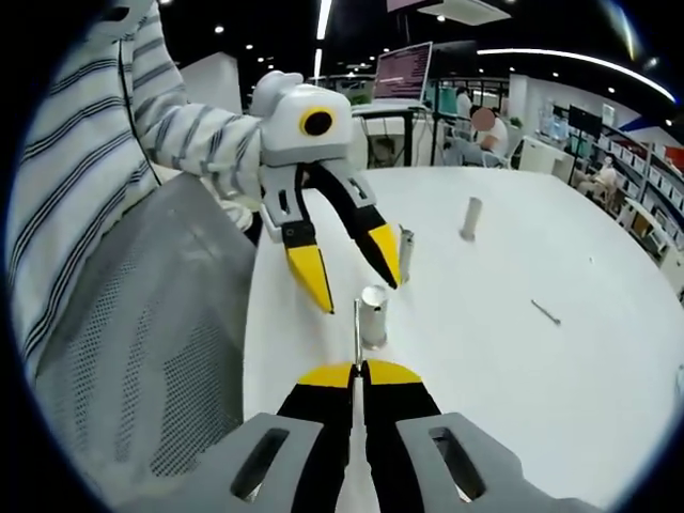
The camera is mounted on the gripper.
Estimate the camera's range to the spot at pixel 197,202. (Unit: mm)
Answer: 245
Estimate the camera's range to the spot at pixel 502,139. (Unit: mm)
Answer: 1576
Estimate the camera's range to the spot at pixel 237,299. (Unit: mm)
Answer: 260
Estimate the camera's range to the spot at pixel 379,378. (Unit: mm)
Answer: 90
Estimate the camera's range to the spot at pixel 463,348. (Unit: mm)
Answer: 185
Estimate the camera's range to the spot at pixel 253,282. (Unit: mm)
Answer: 268
